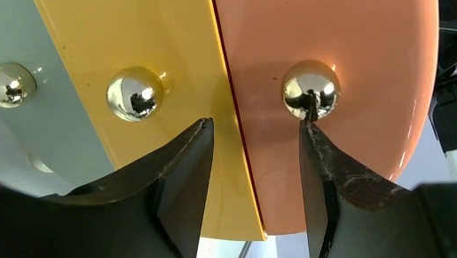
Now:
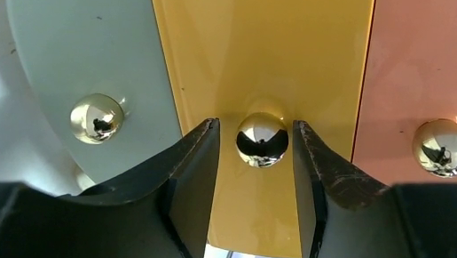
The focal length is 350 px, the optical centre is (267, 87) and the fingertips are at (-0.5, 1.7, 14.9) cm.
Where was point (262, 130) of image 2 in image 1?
[130, 82]
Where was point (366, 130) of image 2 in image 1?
[239, 80]
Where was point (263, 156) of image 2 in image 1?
[137, 109]
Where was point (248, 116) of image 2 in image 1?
[120, 71]
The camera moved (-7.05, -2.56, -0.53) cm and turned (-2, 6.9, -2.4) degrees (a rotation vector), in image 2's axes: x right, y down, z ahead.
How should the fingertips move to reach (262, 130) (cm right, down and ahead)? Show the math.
Match in image 1: (130, 82)
Lens distortion: small
Without the rotation = (130, 82) rotated by (2, -6.9, 2.4) degrees = (79, 62)
Parallax in x = 79 − 262 = -183 px
Pixels from centre = 79 − 267 = -188 px
Depth = (focal length × move right − pixels from centre × move ahead) / parallax = (350 × (-7.05) − (-188) × (-0.53)) / (-183) = (-2467.5 − 99.64) / (-183) = -2567.14 / (-183) = 14.0 cm
Right of the camera = (x − centre x) × depth / focal length = (262 − 267) × 14.0 / 350 = -0.2 cm
Down from the camera = (y − centre y) × depth / focal length = (130 − 87) × 14.0 / 350 = 1.7 cm
From the fingertips = (right, down, depth) − fingertips = (-0.2, 1.7, 14.0) − (-0.5, 1.7, 14.9) = (0.3, 0.0, -0.9) cm
If I closed now, would that point be between the fingertips? yes
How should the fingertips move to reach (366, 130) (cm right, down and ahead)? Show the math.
Match in image 1: (239, 80)
Lens distortion: small
Without the rotation = (239, 80) rotated by (2, -6.9, 2.4) degrees = (196, 65)
Parallax in x = 196 − 366 = -170 px
Pixels from centre = 196 − 267 = -71 px
Depth = (focal length × move right − pixels from centre × move ahead) / parallax = (350 × (-7.05) − (-71) × (-0.53)) / (-170) = (-2467.5 − 37.63) / (-170) = -2505.13 / (-170) = 14.7 cm
Right of the camera = (x − centre x) × depth / focal length = (366 − 267) × 14.7 / 350 = 4.2 cm
Down from the camera = (y − centre y) × depth / focal length = (130 − 87) × 14.7 / 350 = 1.8 cm
From the fingertips = (right, down, depth) − fingertips = (4.2, 1.8, 14.7) − (-0.5, 1.7, 14.9) = (4.7, 0.1, -0.2) cm
If I closed now, would that point be between the fingertips? maybe
